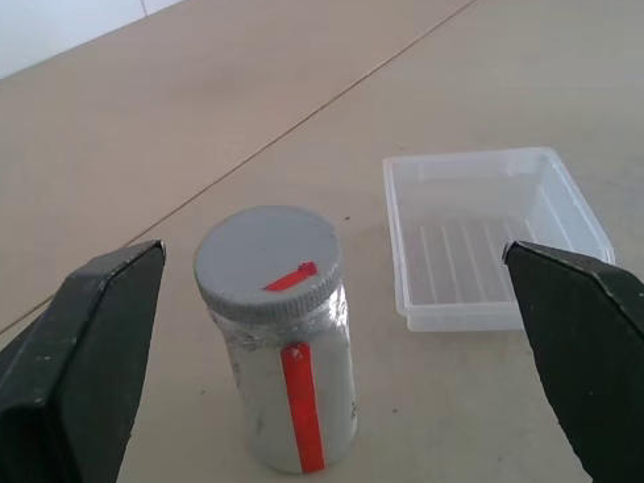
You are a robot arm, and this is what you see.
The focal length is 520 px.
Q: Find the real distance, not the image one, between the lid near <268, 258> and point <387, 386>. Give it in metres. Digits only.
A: 0.115
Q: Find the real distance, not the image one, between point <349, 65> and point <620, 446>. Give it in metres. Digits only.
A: 0.488
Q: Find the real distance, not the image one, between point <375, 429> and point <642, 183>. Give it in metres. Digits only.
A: 0.246
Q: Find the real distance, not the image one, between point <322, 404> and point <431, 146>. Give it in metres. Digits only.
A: 0.257
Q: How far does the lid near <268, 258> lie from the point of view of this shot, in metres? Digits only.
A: 0.165
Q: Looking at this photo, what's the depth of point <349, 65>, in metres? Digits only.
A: 0.517
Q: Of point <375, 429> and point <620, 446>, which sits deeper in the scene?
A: point <375, 429>
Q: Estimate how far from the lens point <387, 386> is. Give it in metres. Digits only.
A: 0.249
